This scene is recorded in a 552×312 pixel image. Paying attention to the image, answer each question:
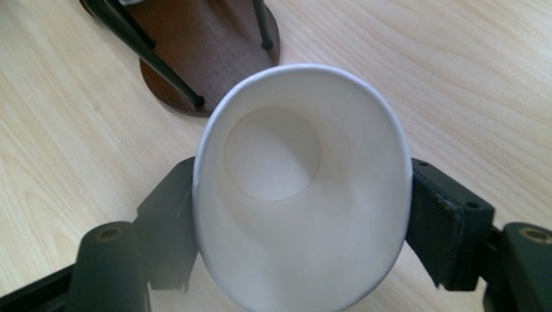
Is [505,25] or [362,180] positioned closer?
[362,180]

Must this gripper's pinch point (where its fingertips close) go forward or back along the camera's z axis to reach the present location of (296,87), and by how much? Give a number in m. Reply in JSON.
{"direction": "back", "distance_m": 0.021}

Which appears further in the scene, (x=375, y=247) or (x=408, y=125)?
(x=408, y=125)

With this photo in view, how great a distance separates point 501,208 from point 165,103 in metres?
0.231

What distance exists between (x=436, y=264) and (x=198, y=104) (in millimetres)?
166

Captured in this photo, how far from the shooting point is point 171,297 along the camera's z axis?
0.184 metres

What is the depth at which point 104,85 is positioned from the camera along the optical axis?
22.3cm

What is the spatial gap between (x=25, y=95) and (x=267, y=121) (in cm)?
22.4

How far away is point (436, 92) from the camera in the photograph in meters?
0.192

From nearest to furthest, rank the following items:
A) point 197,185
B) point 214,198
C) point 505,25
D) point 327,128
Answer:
point 197,185, point 214,198, point 327,128, point 505,25

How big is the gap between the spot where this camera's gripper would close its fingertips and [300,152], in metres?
0.032

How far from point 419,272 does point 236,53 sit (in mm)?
188

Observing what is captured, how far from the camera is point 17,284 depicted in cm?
19.8

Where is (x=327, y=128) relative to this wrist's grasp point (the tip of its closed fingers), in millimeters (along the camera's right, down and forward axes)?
(13, -20, 7)

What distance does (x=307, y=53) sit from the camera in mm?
209

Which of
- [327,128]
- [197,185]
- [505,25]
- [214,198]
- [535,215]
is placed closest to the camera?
[197,185]

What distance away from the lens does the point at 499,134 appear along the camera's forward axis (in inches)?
7.14

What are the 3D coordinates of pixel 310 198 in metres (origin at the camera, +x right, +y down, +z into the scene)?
(0.018, 0.020, 0.138)

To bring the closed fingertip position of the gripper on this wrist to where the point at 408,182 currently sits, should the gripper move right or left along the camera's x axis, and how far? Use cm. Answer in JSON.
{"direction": "right", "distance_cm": 3.0}

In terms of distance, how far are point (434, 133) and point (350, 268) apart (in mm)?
138

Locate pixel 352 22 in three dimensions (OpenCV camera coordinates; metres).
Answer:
(0.058, -0.100, 0.210)

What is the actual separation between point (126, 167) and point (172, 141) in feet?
0.127

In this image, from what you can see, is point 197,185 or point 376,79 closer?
point 197,185

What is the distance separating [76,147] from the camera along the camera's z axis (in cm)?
21.5

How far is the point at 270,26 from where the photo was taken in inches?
8.00

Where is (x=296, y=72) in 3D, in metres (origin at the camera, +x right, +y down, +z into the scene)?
(0.006, -0.023, 0.077)

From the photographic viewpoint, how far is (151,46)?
0.210 m
